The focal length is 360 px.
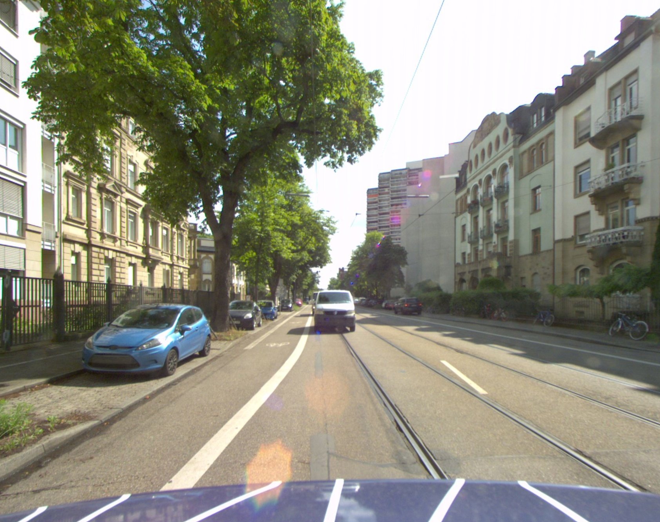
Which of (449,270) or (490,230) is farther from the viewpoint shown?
(449,270)

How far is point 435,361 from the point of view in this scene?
8.88 meters

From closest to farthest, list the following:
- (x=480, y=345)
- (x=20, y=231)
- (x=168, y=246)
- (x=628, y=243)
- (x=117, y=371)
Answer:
1. (x=117, y=371)
2. (x=480, y=345)
3. (x=20, y=231)
4. (x=628, y=243)
5. (x=168, y=246)

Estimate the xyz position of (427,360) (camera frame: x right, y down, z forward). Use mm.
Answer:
(2603, 2629, 9099)

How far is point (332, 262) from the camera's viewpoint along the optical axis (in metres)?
60.1

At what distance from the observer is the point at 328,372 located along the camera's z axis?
7.69 meters

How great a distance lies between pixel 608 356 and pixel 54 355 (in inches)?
610

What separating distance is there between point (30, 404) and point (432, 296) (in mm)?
34811

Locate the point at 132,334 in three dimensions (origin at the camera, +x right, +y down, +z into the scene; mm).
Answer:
(-4179, 1581, 7590)

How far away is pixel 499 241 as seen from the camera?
34.8 meters

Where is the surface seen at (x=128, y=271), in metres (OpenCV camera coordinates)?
(-14.75, 0.89, 26.87)

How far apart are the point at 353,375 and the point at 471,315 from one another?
22820 mm

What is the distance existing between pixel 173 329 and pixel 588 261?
26.2 meters

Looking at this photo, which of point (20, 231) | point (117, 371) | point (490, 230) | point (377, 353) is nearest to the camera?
point (117, 371)

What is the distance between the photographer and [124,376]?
665 cm

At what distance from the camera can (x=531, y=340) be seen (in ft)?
45.8

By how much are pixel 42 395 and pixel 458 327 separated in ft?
59.5

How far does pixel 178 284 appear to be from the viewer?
35493mm

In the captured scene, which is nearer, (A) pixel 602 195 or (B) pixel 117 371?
(B) pixel 117 371

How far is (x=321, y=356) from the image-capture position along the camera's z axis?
984cm

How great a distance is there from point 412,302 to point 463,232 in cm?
1646

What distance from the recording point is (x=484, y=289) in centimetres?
2775

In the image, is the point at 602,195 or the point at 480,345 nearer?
the point at 480,345
